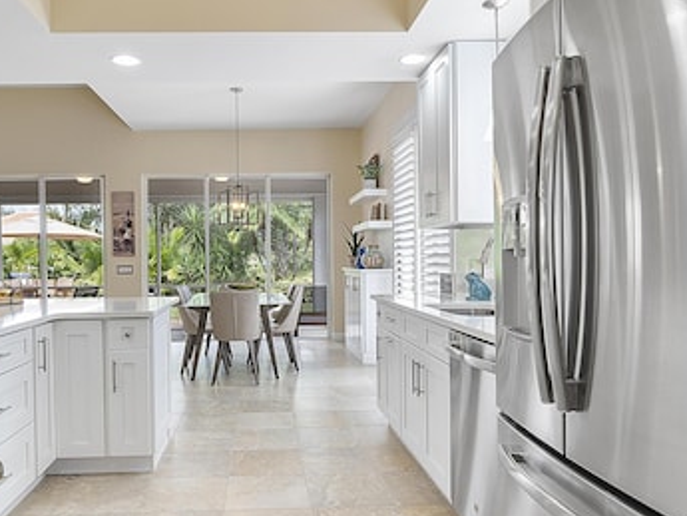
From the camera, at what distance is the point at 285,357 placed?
703 centimetres

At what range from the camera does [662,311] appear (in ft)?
3.66

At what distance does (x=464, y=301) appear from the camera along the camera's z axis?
3.81 metres

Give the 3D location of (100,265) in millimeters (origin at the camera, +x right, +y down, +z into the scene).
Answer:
(-3070, 100, 7927)

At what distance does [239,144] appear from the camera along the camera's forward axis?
8.22m

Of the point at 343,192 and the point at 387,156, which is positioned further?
the point at 343,192

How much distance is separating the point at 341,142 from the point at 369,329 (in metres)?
2.87

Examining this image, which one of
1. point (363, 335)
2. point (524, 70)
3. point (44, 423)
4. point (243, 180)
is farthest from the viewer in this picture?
point (243, 180)

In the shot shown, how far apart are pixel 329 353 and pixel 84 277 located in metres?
3.28

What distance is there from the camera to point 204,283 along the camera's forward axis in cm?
832

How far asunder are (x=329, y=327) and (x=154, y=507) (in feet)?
18.5

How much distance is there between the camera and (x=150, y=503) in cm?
289

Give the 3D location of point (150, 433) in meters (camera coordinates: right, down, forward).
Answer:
(-0.99, 0.89, 3.22)

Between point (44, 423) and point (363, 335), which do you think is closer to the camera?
point (44, 423)

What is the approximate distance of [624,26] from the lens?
1187mm

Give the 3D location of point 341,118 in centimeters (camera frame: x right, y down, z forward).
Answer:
(-5, -168, 786)

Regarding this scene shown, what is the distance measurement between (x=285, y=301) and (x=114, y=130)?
10.6 ft

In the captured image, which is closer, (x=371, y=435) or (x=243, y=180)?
(x=371, y=435)

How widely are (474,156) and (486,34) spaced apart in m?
0.67

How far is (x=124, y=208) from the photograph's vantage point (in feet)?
25.7

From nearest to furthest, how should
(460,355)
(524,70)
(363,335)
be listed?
(524,70), (460,355), (363,335)

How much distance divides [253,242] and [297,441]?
4.77 meters

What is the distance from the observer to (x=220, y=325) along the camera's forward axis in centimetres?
575
